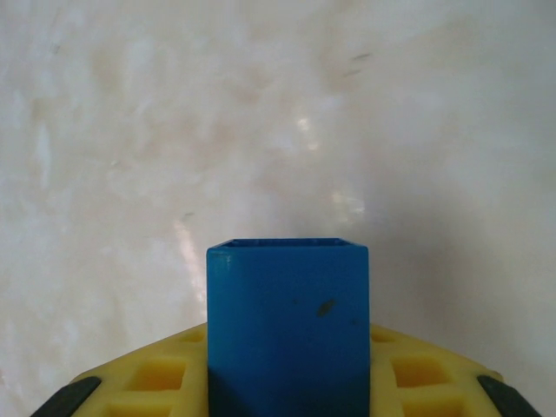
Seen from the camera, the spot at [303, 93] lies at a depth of 12.7 centimetres.
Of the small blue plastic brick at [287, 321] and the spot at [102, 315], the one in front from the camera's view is the small blue plastic brick at [287, 321].
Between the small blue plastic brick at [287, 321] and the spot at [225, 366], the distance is 1.5 centimetres.
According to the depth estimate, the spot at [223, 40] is 13.7 centimetres from the camera.
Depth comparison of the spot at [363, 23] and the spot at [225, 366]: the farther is the spot at [363, 23].
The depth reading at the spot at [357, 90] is 12.2 centimetres.
